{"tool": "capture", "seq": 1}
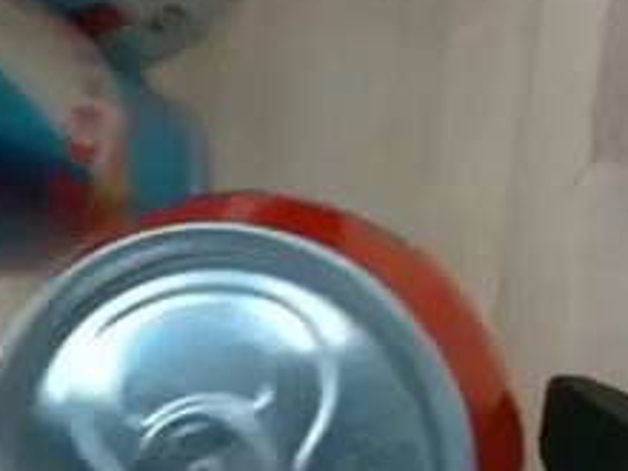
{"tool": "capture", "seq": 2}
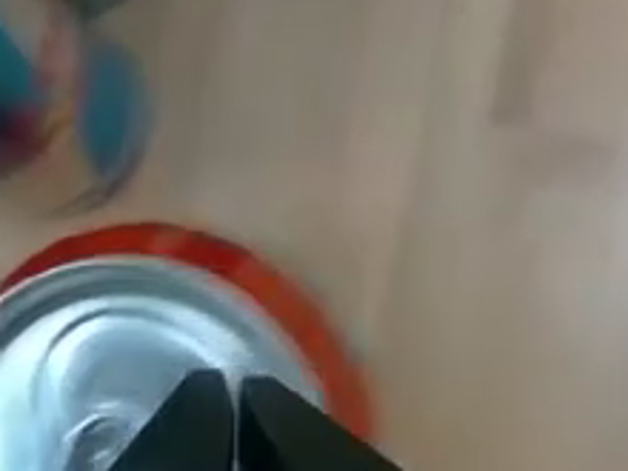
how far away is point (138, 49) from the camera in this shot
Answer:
About 243 millimetres
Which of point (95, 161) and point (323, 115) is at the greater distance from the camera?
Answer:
Point (323, 115)
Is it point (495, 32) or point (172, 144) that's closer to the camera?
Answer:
Point (172, 144)
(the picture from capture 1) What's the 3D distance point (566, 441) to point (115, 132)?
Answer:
About 90 millimetres
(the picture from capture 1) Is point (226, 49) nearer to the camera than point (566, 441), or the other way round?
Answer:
Point (566, 441)
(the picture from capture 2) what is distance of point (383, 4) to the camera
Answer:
About 241 millimetres
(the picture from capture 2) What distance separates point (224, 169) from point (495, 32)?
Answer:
About 96 millimetres
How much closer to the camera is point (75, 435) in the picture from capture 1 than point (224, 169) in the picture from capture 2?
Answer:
143 millimetres
